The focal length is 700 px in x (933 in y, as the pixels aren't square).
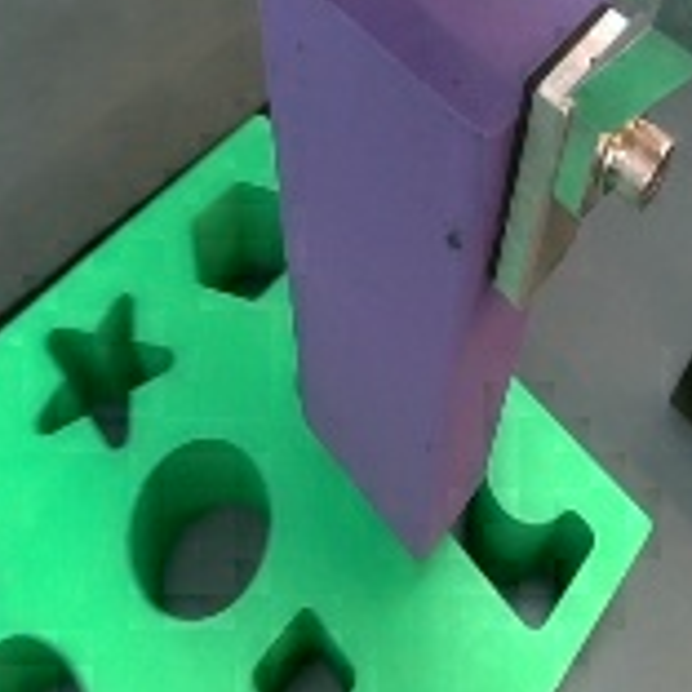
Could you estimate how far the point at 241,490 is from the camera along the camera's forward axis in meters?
0.300

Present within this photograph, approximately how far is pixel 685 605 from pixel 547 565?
6.1cm

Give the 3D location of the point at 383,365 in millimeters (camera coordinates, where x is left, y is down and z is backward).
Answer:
(-10, 4, -176)

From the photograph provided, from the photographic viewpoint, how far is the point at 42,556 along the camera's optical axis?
0.843 ft

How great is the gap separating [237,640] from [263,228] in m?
0.161

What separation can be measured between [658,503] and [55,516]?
25.2cm

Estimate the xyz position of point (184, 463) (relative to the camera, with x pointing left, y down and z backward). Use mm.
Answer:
(64, 35, -281)

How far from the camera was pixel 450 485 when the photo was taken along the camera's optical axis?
0.666 feet

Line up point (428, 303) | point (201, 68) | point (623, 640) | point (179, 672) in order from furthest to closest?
point (201, 68), point (623, 640), point (179, 672), point (428, 303)

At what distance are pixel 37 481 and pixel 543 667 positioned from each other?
19.1 centimetres

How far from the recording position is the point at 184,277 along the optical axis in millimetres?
306

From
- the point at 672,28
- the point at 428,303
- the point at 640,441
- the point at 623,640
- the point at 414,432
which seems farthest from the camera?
the point at 640,441

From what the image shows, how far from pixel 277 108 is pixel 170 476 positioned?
6.25 inches

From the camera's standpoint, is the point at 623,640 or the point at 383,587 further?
the point at 623,640

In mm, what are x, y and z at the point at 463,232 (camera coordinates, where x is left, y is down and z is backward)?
(-21, -15, -124)

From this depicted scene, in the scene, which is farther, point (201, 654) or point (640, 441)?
point (640, 441)

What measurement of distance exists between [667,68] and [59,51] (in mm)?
318

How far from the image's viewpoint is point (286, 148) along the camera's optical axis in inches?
6.27

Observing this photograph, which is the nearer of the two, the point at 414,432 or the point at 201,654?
the point at 414,432

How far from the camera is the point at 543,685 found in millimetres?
235

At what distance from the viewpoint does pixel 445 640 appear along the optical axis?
241 millimetres

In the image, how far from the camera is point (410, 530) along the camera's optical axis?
22.0 centimetres

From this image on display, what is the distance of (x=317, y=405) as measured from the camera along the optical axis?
9.10 inches
